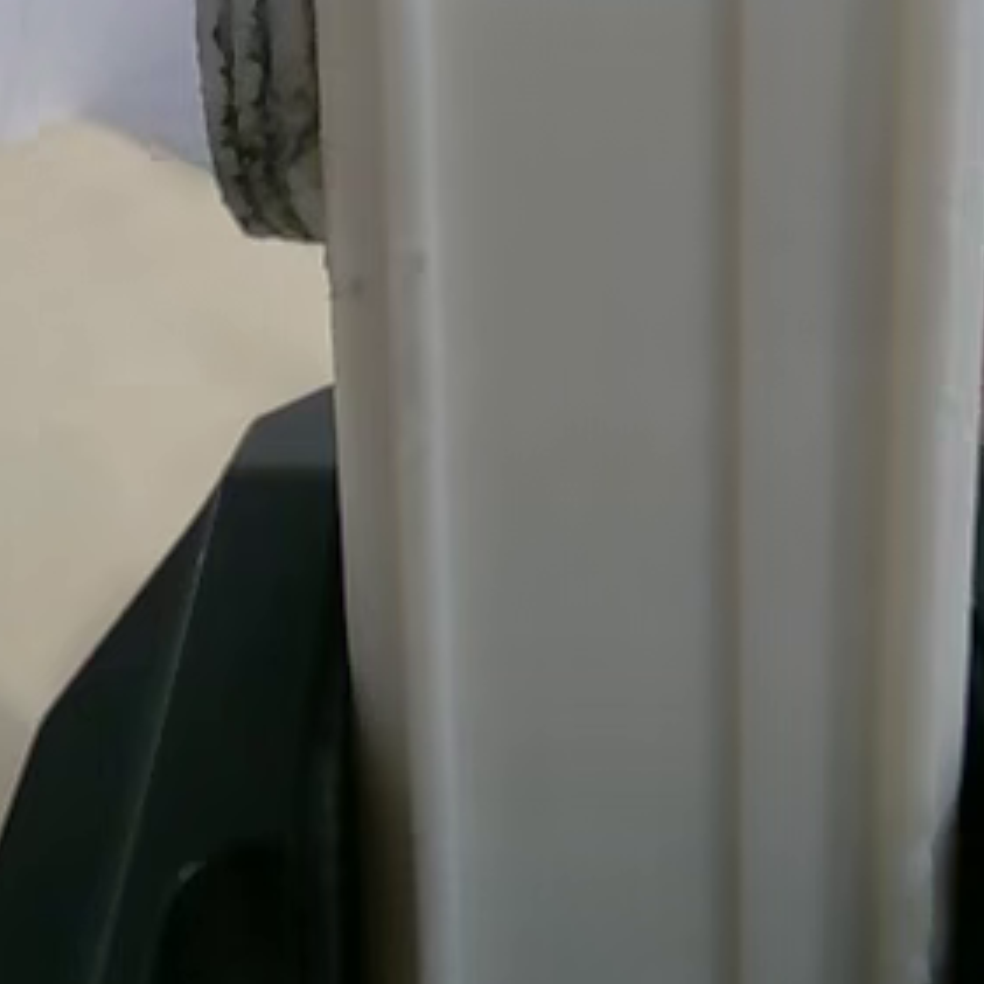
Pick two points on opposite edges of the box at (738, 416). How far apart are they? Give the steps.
Physical size ≈ 2.9 cm
Edge pixels: (337, 431), (981, 407)
Size in the image = √((981 − 337)² + (431 − 407)²) = 644 px
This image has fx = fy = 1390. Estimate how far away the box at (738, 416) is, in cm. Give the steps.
Depth = focal length × physical size ÷ size in the image = 1390 × 2.9 ÷ 644 = 6.3 cm
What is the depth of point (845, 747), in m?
0.06
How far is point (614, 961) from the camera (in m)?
0.06
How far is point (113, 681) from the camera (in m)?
0.06
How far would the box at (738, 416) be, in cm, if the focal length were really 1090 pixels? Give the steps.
Depth = focal length × physical size ÷ size in the image = 1090 × 2.9 ÷ 644 = 4.9 cm
